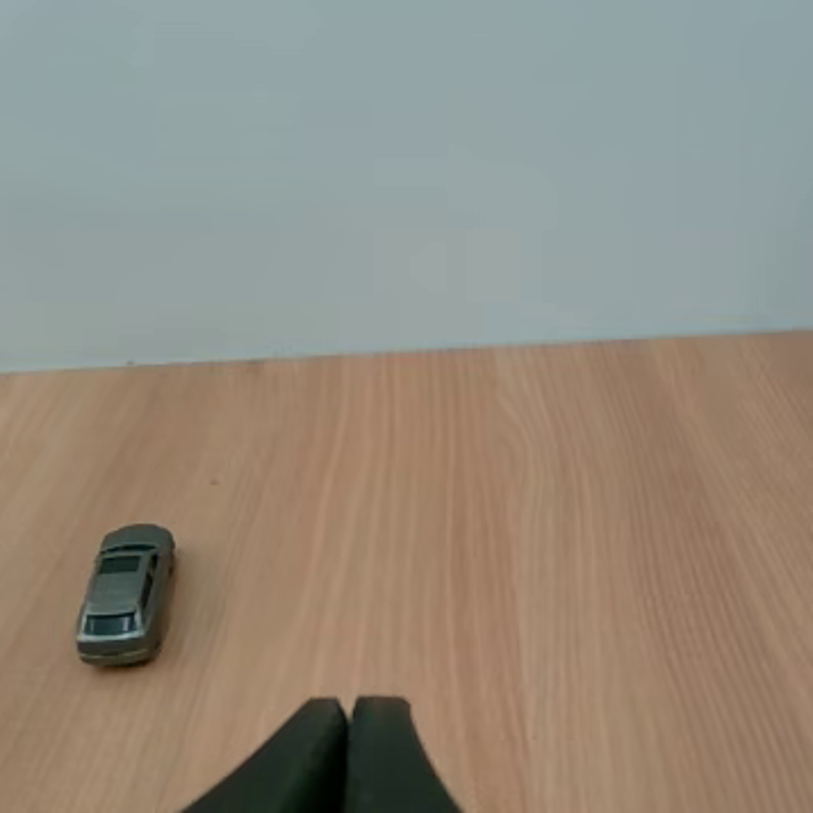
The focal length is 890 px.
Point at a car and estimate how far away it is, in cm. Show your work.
Pixel: (126, 595)
Edges: (87, 589), (168, 602)
Span in pixels = sqrt((168 - 87)^2 + (602 - 589)^2) = 82 px
Actual span: about 2.8 cm
Distance = focal length * actual span / span in pixels = 890 * 2.8 / 82 = 30.4 cm
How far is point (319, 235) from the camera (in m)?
0.450
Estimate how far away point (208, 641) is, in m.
0.313
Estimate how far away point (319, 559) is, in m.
0.346
